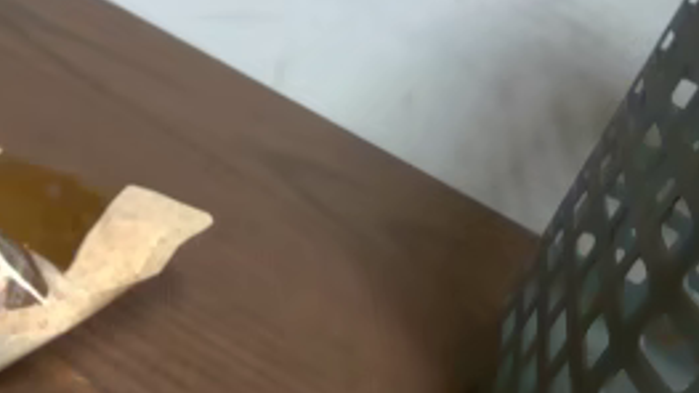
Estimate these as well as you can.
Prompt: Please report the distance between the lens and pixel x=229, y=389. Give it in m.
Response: 0.356

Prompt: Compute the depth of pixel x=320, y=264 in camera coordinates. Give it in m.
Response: 0.469

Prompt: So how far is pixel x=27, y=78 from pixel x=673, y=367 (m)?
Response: 0.371

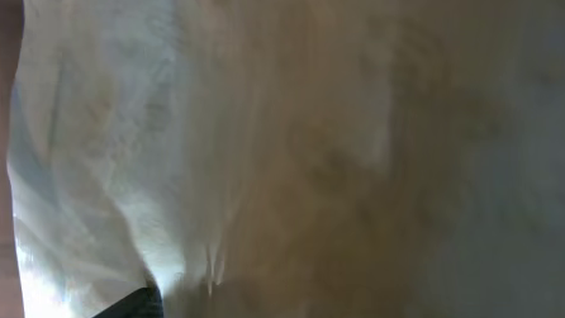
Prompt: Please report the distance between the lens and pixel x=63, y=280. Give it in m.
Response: 0.097

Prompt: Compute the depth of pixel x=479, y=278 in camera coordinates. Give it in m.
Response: 0.082

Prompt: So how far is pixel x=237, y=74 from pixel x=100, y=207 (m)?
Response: 0.041

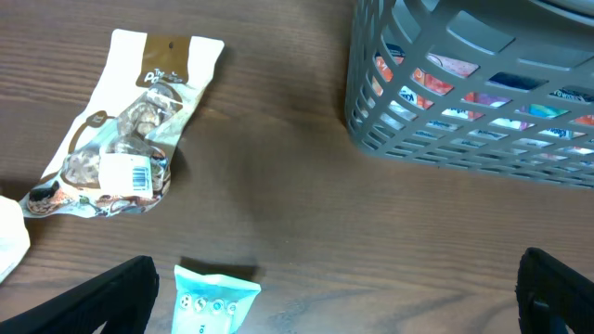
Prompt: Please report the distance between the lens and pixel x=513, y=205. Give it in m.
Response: 0.366

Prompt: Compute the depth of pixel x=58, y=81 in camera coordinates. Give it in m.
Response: 0.342

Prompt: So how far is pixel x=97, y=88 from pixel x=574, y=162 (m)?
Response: 0.493

